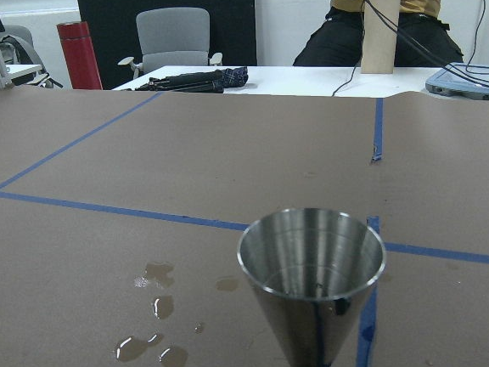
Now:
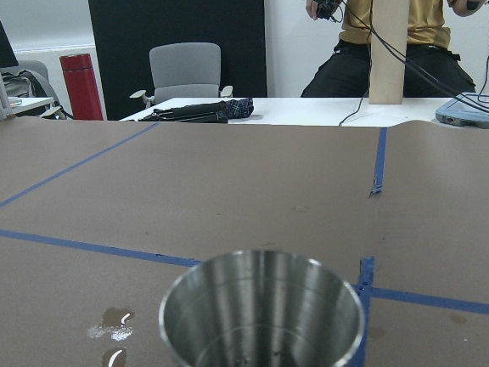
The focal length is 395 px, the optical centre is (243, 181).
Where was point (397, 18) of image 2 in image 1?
out of view
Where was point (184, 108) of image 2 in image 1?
[179, 76]
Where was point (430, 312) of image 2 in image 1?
[429, 261]
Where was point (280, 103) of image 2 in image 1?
[273, 71]
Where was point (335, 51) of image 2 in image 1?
[327, 19]
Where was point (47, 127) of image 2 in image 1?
[49, 97]
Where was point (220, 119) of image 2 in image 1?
[216, 88]
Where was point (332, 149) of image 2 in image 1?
[333, 119]
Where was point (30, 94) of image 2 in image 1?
[15, 61]
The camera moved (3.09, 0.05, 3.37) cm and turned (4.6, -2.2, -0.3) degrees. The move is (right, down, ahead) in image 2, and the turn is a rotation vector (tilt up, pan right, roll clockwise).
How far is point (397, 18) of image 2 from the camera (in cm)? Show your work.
Same point in image 1: out of view, so can't triangulate
Depth ≈ 108.1 cm
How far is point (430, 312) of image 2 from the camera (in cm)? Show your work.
Same point in image 1: (429, 261)
Lens distortion: small
With the camera's turn undone = (429, 261) rotated by (-4.6, 2.2, 0.3) degrees = (451, 298)
Disparity in x = 451 - 430 = 21 px
Pixels from centre = 451 - 243 = 208 px
Depth = (focal length · move right - pixels from centre · move ahead) / disparity = (395 · 3.09 - 208 · 3.37) / 21 = (1220.55 - 700.96) / 21 = 519.59 / 21 = 24.7 cm
